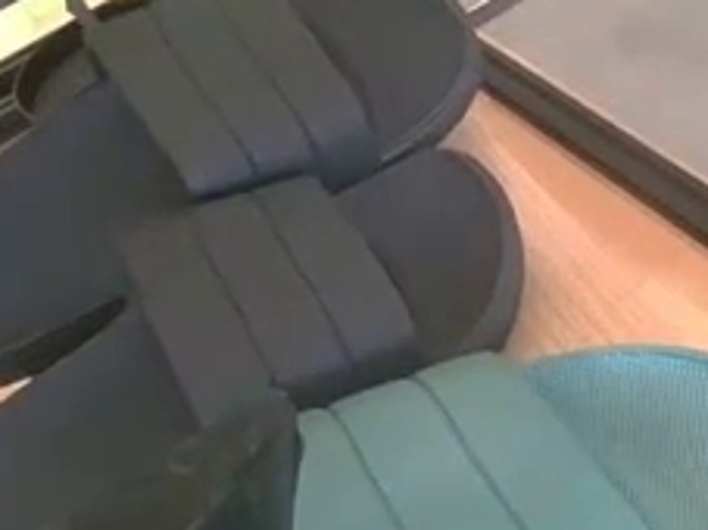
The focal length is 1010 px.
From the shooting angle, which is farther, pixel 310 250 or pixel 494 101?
pixel 494 101

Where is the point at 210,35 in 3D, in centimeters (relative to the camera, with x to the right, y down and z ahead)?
(-5.1, -8.4, 38.1)

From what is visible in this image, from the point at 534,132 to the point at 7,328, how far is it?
1.139 feet

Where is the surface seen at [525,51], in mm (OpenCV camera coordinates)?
(364, -449, 2130)

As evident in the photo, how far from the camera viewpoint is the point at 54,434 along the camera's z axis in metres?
0.331

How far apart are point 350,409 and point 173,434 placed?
84 millimetres

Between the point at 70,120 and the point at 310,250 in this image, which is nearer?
the point at 310,250

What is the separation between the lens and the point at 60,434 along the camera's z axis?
33.0cm

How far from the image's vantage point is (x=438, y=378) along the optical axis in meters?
0.262

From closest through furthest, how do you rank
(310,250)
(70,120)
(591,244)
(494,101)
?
(310,250)
(70,120)
(591,244)
(494,101)

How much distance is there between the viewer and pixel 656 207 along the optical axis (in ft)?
1.775

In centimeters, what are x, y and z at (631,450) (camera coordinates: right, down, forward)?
(6.5, 4.3, 23.2)

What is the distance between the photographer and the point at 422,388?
10.13 inches

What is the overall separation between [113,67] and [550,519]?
0.749 feet

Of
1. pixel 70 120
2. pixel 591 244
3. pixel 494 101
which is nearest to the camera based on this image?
pixel 70 120

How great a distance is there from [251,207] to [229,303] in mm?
44

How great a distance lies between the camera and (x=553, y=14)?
2.184 m

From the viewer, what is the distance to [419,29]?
0.398 m

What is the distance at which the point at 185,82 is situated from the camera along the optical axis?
36.4cm

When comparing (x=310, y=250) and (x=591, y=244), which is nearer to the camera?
(x=310, y=250)

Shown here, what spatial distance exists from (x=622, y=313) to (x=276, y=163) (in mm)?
232

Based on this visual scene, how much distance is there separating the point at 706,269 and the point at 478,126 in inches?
7.25

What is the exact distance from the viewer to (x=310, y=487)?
0.780ft
